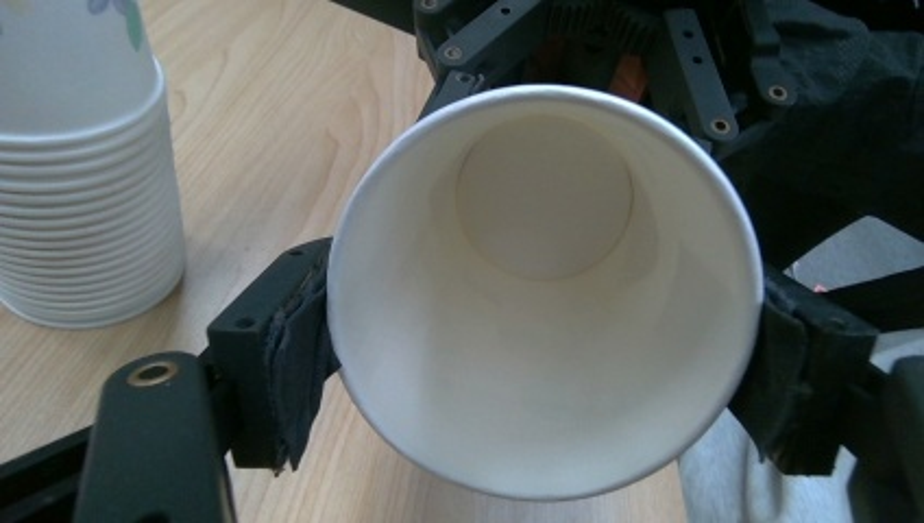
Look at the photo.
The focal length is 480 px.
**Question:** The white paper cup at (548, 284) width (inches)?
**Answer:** 2.7 inches

